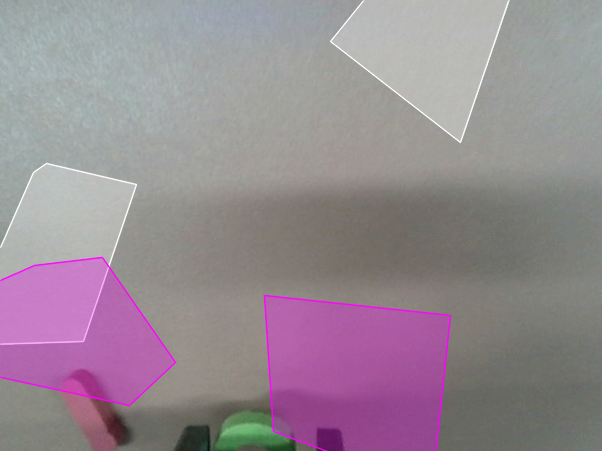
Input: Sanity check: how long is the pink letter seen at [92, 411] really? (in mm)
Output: 28
